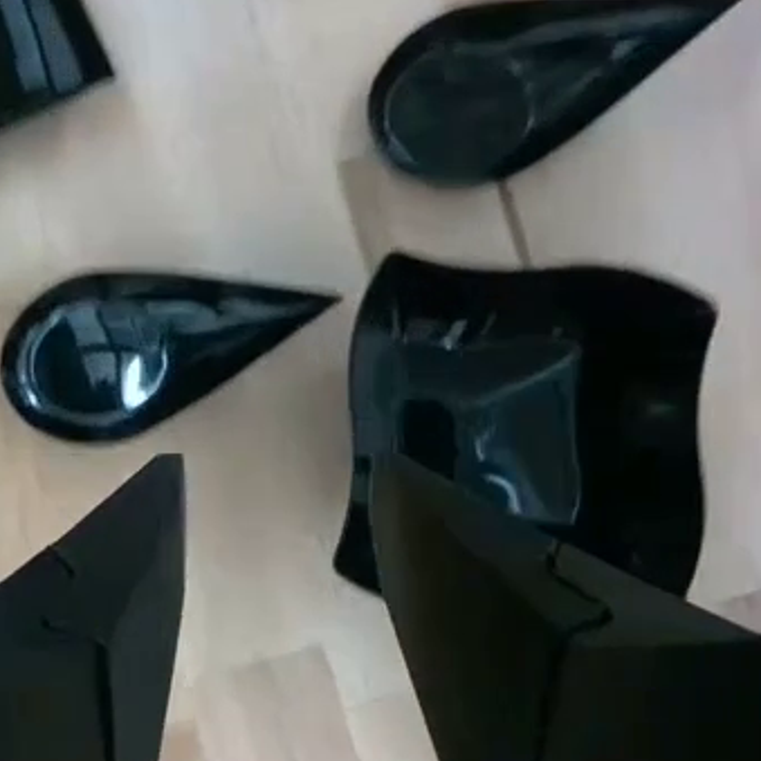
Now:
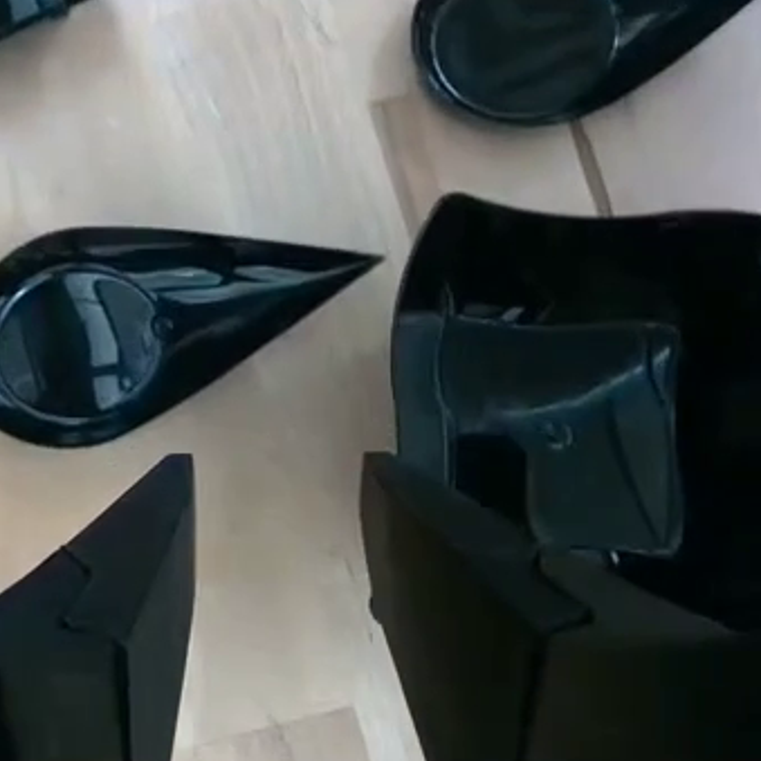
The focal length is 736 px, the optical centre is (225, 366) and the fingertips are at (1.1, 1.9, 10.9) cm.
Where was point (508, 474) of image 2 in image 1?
[442, 462]
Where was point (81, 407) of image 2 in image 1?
[105, 412]
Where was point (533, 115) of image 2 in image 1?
[465, 175]
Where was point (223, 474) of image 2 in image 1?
[219, 464]
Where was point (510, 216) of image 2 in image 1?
[441, 271]
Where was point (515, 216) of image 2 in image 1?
[444, 271]
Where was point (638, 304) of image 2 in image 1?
[543, 331]
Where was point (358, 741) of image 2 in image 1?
[328, 675]
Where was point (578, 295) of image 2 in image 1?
[496, 324]
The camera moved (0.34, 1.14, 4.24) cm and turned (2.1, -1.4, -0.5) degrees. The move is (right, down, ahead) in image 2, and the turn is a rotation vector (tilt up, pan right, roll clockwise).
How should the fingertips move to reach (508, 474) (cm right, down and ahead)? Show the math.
Same point in image 1: (442, 462)
Lens distortion: small
Corrected for the turn = (442, 462) rotated by (-2.1, 1.4, 0.5) degrees = (462, 492)
Disparity in x = 462 - 508 = -46 px
Pixels from centre = 462 - 225 = 237 px
Depth = (focal length × move right - pixels from centre × move ahead) / disparity = (736 × 0.34 - 237 × 4.24) / (-46) = (250.24 - 1004.88) / (-46) = -754.64 / (-46) = 16.4 cm
Right of the camera = (x - centre x) × depth / focal length = (508 - 225) × 16.4 / 736 = 6.3 cm
Down from the camera = (y - centre y) × depth / focal length = (474 - 366) × 16.4 / 736 = 2.4 cm
From the fingertips = (right, down, depth) - fingertips = (6.3, 2.4, 16.4) - (1.1, 1.9, 10.9) = (5.2, 0.5, 5.5) cm
Between the fingers? no
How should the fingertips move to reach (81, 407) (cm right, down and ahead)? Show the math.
Same point in image 1: (105, 412)
Lens distortion: small
Corrected for the turn = (105, 412) rotated by (-2.1, 1.4, 0.5) degrees = (123, 438)
Disparity in x = 123 - 81 = 42 px
Pixels from centre = 123 - 225 = -102 px
Depth = (focal length × move right - pixels from centre × move ahead) / disparity = (736 × 0.34 - (-102) × 4.24) / 42 = (250.24 - (-432.48)) / 42 = 682.72 / 42 = 16.3 cm
Right of the camera = (x - centre x) × depth / focal length = (81 - 225) × 16.3 / 736 = -3.2 cm
Down from the camera = (y - centre y) × depth / focal length = (407 - 366) × 16.3 / 736 = 0.9 cm
From the fingertips = (right, down, depth) - fingertips = (-3.2, 0.9, 16.3) - (1.1, 1.9, 10.9) = (-4.3, -1.0, 5.4) cm
Between the fingers? no
